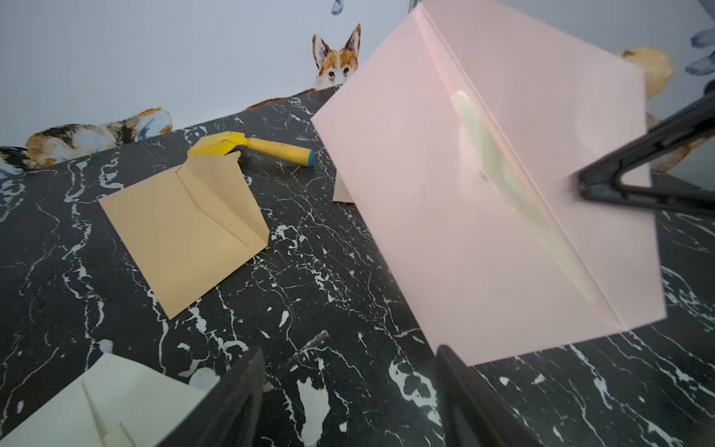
* **Aim at the pink envelope seen at 425,216 image vertical direction:** Up.
* **the pink envelope seen at 425,216 sideways distance from gripper:** Right: 1.9 inches.
* **remaining gripper advance to the pink envelope seen at 425,216:** 3.3 inches.
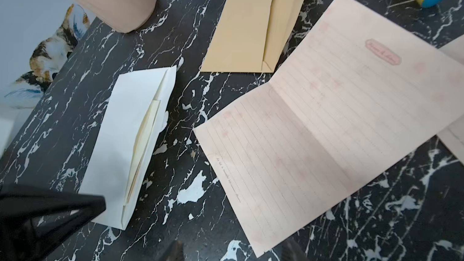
* **the unfolded pink lined sheet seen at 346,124 sideways distance from gripper:** Right: 4.0 inches.
* **remaining gripper advance to the white envelope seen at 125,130:** 8.2 inches.
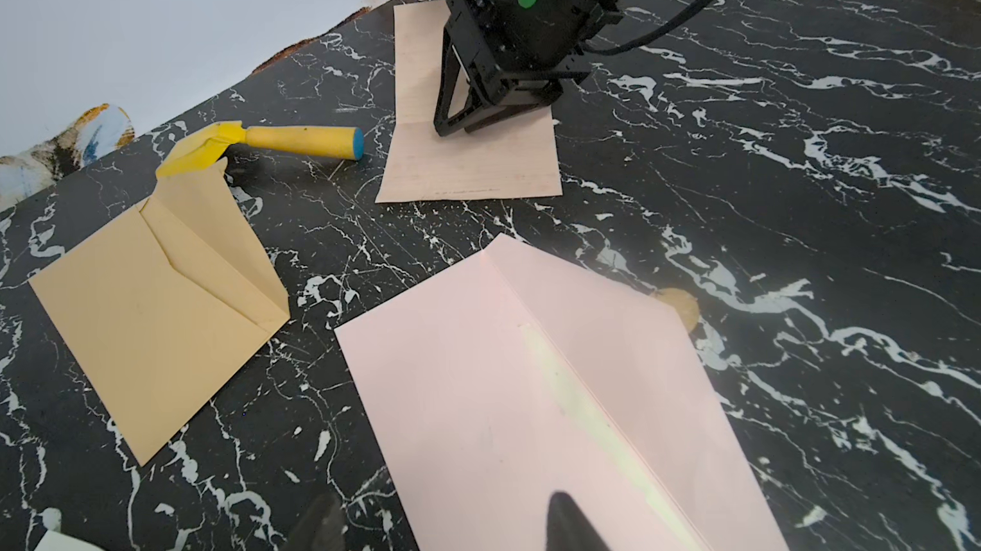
* **the pink envelope seen at 509,397 sideways distance from gripper:** Right: 1.3 inches.
* **remaining gripper advance to the pink envelope seen at 509,397:** 4.5 inches.
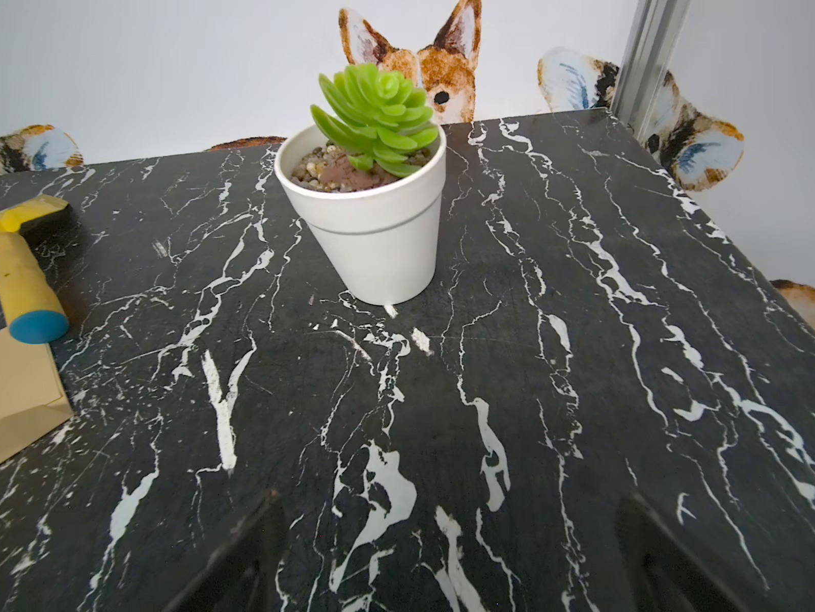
* **the white succulent pot seen at 368,222 sideways distance from gripper:** Left: 1.7 inches.
* **remaining gripper advance to the white succulent pot seen at 368,222:** 4.2 inches.
